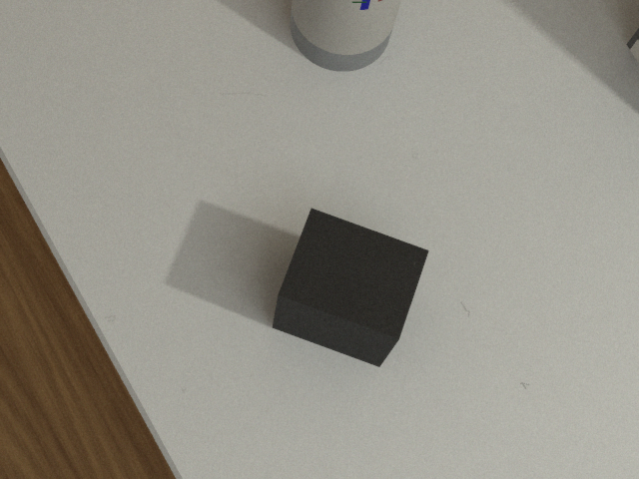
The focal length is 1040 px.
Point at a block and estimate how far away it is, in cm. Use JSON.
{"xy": [348, 287], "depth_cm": 36.2}
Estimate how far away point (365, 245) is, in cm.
36.8
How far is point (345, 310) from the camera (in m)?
0.36
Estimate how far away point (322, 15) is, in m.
0.41
